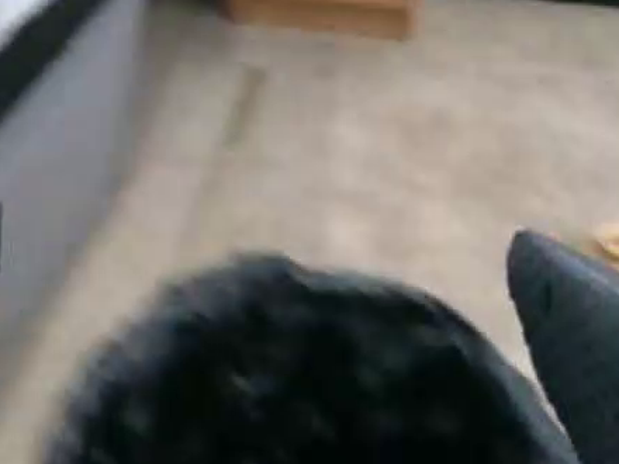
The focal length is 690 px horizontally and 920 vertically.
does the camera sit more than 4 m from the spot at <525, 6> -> no
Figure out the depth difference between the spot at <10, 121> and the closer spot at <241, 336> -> 0.299 m farther.
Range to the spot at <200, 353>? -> Roughly 0.392 m.
